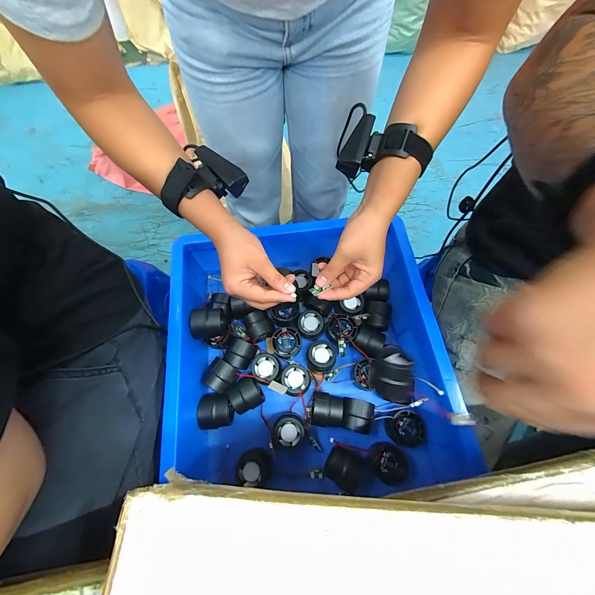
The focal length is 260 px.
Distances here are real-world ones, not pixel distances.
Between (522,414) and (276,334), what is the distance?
1.148 ft

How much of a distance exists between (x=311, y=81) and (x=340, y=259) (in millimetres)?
332

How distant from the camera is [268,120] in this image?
1.588 feet

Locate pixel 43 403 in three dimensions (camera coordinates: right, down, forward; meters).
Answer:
(-0.265, 0.110, 0.267)

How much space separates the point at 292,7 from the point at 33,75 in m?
2.37

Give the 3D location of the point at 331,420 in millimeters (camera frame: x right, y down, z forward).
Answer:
(55, 196, 404)

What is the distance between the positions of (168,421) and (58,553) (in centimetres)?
13.8

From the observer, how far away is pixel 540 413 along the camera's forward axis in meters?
0.15

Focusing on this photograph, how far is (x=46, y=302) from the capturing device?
12.36 inches

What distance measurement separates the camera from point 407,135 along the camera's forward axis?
0.28m

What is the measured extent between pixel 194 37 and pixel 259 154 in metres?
0.19

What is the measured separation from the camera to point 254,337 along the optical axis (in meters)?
0.47

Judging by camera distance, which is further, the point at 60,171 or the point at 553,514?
the point at 60,171

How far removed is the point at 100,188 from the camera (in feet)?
4.17

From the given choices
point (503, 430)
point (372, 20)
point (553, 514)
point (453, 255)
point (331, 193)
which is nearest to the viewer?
point (553, 514)

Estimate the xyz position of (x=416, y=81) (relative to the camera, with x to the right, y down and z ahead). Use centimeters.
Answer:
(12.8, -23.4, 27.6)

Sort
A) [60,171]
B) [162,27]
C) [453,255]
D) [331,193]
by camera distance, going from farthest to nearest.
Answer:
1. [60,171]
2. [162,27]
3. [331,193]
4. [453,255]

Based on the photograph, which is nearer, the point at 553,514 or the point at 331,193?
the point at 553,514

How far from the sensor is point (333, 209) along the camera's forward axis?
2.090 ft

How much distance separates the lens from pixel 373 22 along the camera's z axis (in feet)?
1.20

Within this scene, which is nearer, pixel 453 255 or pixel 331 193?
pixel 453 255

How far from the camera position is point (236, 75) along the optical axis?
395 mm

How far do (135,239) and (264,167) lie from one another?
3.025ft
